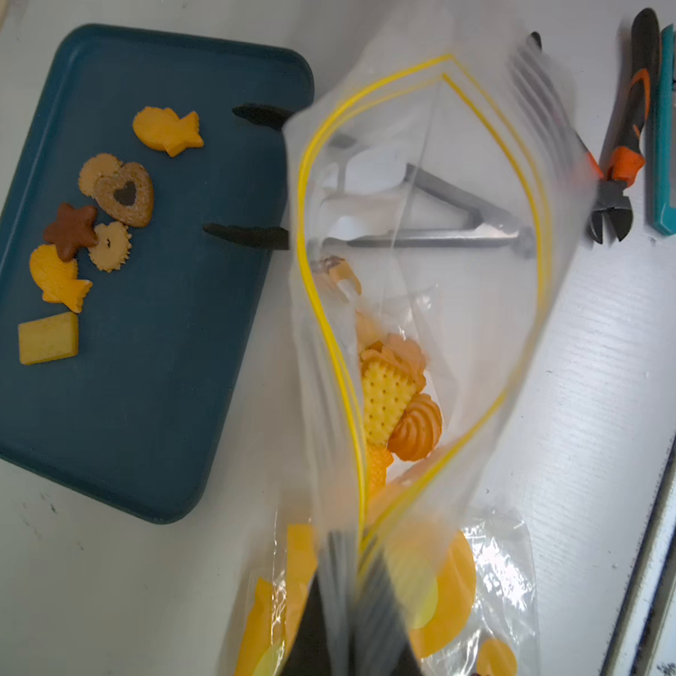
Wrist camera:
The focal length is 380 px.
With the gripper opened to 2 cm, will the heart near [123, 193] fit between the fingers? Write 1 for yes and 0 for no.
0
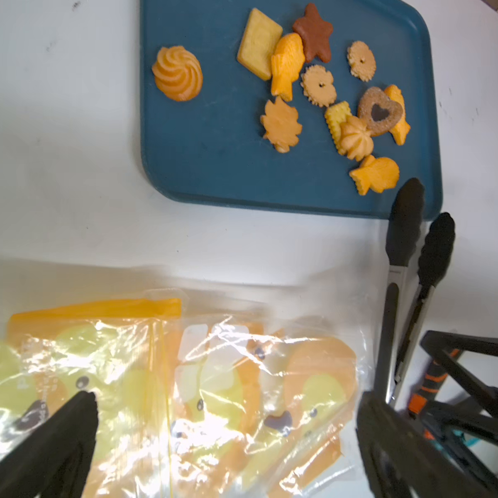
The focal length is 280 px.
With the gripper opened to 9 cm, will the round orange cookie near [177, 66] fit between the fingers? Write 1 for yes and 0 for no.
1
